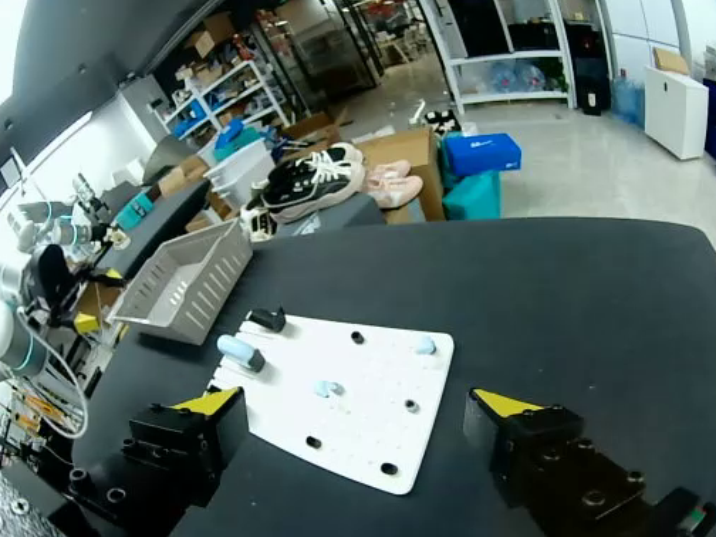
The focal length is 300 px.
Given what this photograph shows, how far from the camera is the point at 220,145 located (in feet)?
7.839

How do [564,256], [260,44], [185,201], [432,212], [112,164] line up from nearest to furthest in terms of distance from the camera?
[564,256] < [432,212] < [185,201] < [260,44] < [112,164]

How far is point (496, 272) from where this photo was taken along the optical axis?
318 mm

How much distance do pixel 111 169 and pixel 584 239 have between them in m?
5.513

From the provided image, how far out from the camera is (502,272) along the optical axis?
1.033ft

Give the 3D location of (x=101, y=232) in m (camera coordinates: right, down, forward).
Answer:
(-1.344, -0.211, 1.140)

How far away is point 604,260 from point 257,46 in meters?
3.675

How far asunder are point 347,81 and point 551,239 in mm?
5254

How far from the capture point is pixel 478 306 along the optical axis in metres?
0.298

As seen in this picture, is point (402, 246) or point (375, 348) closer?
point (375, 348)

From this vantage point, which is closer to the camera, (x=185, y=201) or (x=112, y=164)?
(x=185, y=201)

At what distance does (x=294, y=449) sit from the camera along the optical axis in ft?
0.830

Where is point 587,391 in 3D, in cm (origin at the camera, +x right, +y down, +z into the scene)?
(20.0, 10.4, 18.8)

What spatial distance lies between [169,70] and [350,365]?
18.285ft

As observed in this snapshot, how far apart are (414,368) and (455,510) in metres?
0.140

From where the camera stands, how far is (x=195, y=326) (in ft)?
1.416

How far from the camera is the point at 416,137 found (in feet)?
4.044

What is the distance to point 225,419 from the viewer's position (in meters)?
0.080

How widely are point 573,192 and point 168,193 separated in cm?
291.1

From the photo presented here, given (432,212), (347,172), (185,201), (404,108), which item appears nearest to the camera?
(347,172)

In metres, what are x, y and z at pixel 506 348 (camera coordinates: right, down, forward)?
(0.141, 0.075, 0.253)

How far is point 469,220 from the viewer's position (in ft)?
1.294

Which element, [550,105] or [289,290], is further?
[550,105]
